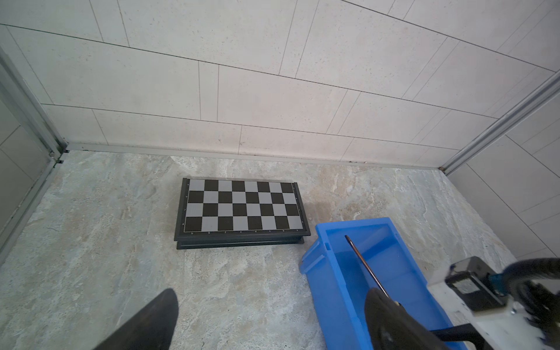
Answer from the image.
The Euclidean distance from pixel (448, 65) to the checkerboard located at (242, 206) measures 55 cm.
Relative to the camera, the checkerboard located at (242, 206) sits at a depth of 38 cm.
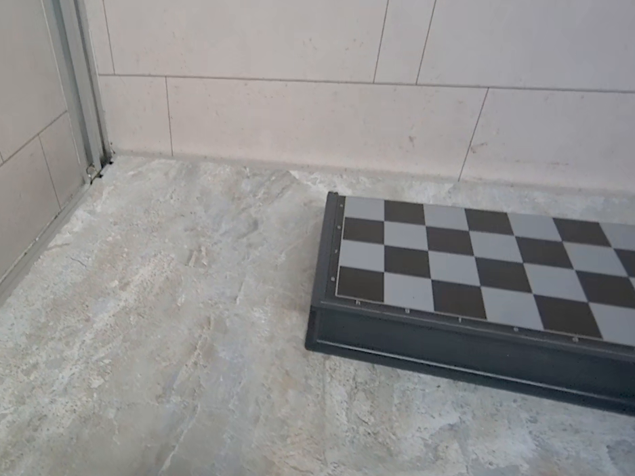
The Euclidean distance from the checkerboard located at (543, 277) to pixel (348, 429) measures 15 cm.
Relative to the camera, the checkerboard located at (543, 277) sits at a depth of 32 cm.
